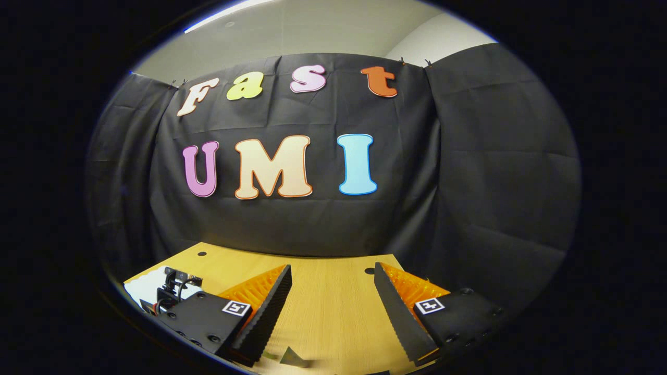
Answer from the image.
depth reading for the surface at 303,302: 43.9 cm
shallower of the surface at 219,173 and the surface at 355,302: the surface at 355,302
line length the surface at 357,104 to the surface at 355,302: 94.8 cm
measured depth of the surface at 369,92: 69.8 cm
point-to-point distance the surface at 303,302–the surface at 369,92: 107.6 cm
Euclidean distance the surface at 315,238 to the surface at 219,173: 58.5 cm
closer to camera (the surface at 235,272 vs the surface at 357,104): the surface at 235,272
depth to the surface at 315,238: 74.0 cm
